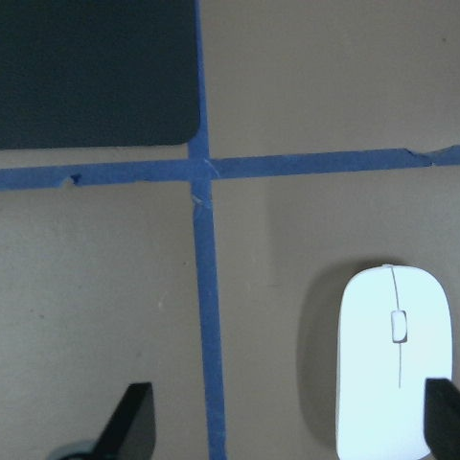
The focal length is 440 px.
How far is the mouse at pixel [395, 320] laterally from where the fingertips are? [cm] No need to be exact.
I'd say 6 centimetres to the right.
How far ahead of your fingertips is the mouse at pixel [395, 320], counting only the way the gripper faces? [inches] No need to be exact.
2 inches ahead.
